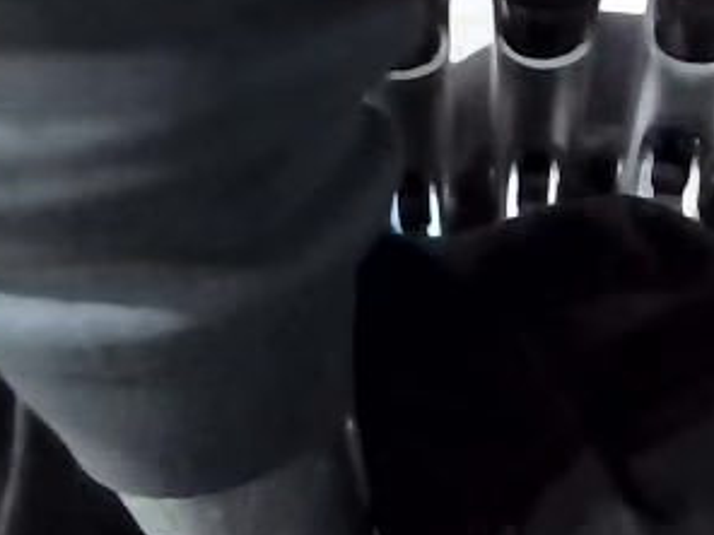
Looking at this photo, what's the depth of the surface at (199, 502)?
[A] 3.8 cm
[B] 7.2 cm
B
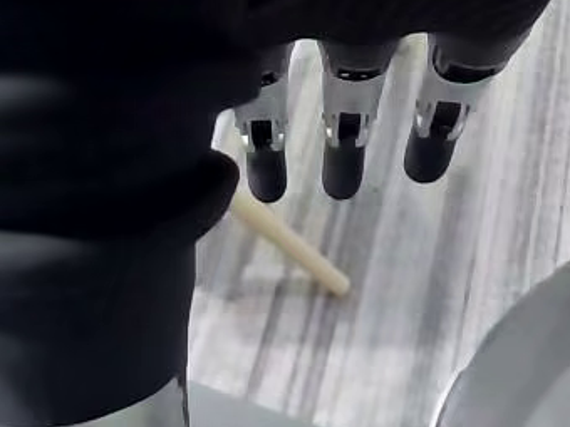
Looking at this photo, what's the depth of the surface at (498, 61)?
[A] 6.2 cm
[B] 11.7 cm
B
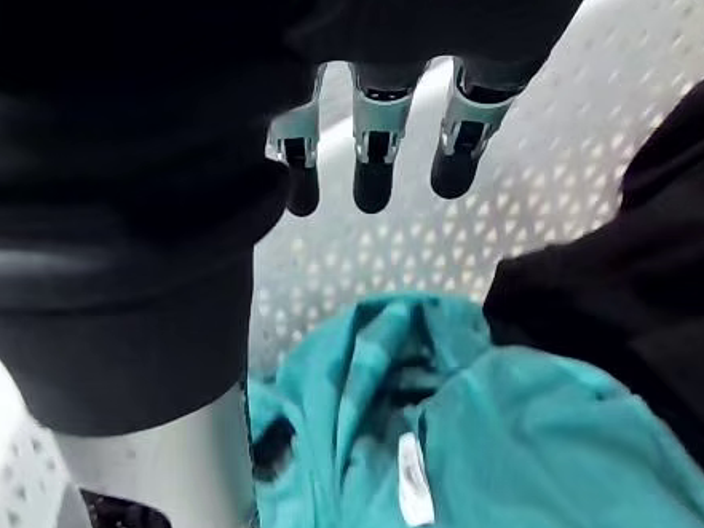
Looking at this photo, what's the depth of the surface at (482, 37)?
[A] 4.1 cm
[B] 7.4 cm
B
